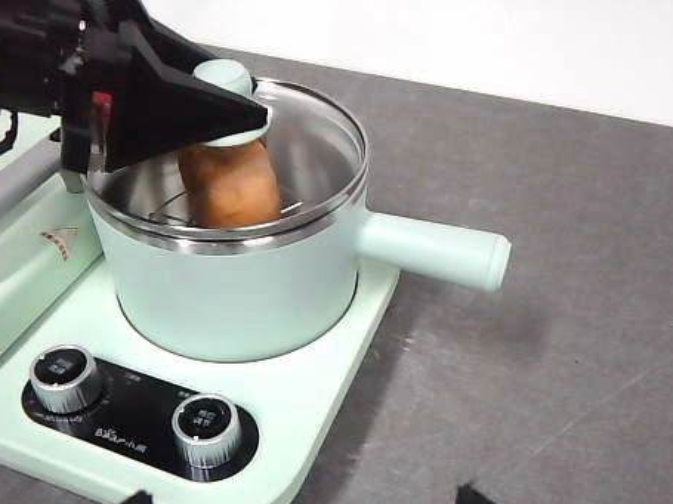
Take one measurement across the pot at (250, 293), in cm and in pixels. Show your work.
Real span ≈ 15.0 cm
Edges: (257, 85), (330, 327)
Span in the image = √((330 − 257)² + (327 − 85)²) = 253 px
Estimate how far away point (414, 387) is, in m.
0.44
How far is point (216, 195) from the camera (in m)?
0.36
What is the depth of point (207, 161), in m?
0.35
